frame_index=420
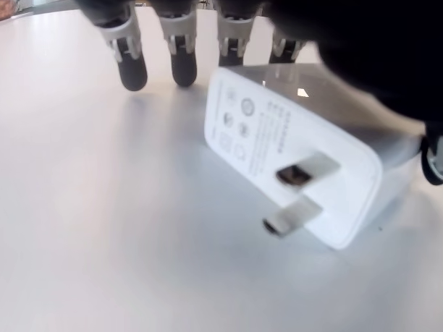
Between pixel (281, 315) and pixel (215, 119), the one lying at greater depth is pixel (215, 119).
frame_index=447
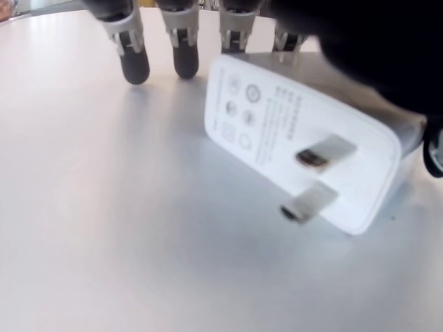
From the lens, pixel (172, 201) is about 2.8 inches away.
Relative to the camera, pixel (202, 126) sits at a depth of 4.0 inches.
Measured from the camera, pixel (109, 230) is 2.4 inches away.
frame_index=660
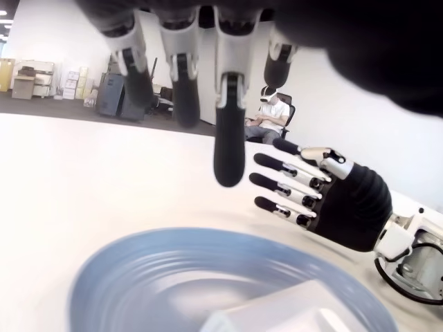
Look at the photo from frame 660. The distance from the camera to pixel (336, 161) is 8.1 inches.
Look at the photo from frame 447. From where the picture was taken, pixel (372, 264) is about 2.4 inches away.
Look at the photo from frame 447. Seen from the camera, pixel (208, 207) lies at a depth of 2.8 inches.
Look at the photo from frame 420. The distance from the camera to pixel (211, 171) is 3.6 inches.
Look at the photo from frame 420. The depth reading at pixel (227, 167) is 3.7 inches.
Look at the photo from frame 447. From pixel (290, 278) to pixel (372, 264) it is 0.9 inches.
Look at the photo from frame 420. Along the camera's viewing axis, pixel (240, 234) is 2.9 inches out.
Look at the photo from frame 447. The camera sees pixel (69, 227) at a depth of 2.4 inches.
